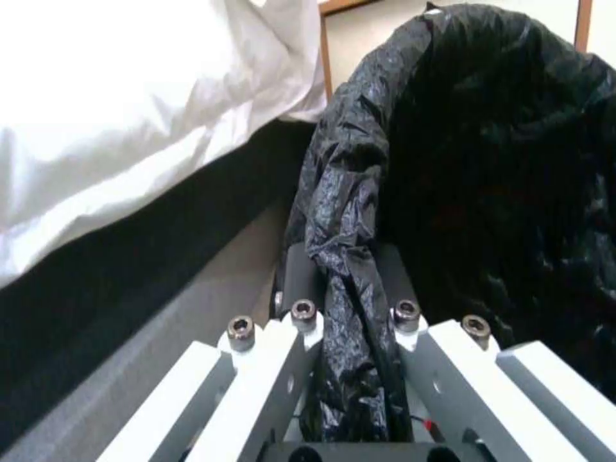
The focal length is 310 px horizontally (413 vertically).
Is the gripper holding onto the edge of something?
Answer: Yes, the rim of the lined bin is between its jaws.
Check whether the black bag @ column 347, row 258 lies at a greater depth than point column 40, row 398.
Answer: No.
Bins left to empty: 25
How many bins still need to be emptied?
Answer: There are 25 bins left to empty.
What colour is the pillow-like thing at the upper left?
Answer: It is white.
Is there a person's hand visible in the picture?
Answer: No, there isn't.
